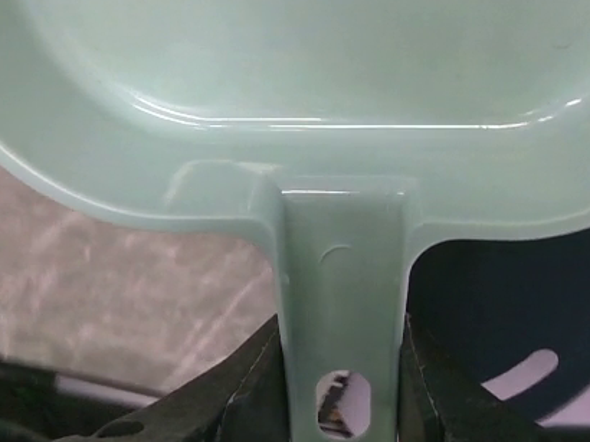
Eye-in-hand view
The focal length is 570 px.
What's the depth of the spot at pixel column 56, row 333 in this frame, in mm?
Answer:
427 millimetres
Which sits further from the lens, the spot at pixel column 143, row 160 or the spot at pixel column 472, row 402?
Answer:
the spot at pixel column 143, row 160
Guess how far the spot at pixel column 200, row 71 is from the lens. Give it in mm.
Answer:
115 millimetres
